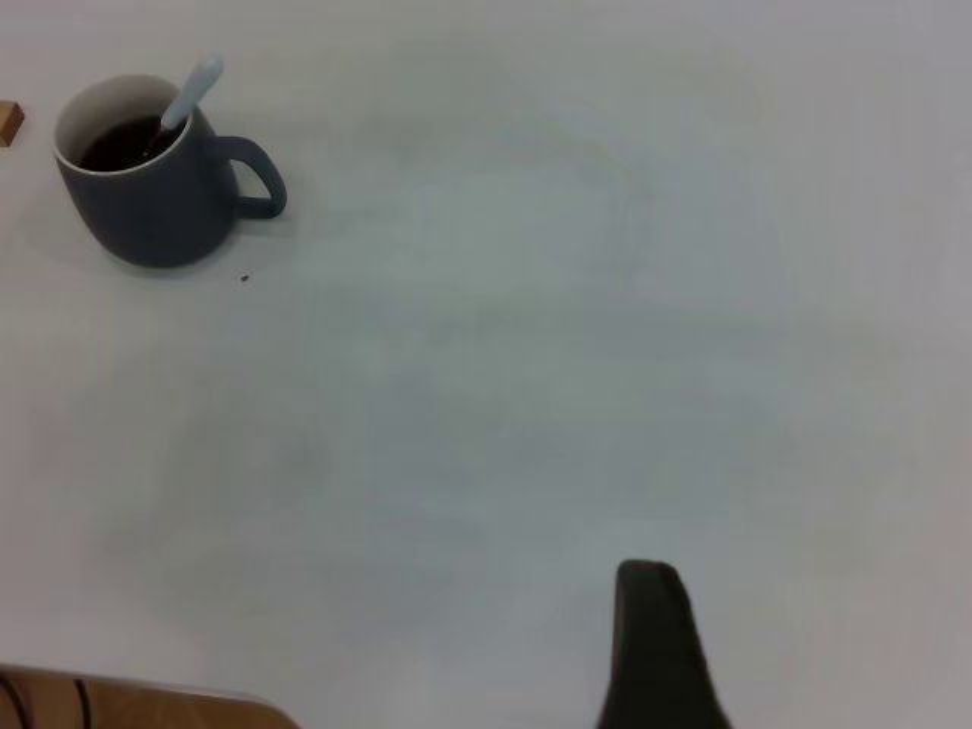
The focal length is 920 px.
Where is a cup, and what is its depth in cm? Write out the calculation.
Location: (154, 204)
Endpoints: (77, 210), (215, 133)
Size in the image = sqrt((215 - 77)**2 + (210 - 133)**2) = 158 px
Actual size ~ 9.2 cm
Depth = focal length * actual size / size in the image = 920 * 9.2 / 158 = 53.6 cm
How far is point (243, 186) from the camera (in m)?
0.62
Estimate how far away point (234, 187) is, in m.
0.59
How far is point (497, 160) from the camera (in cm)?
63.1
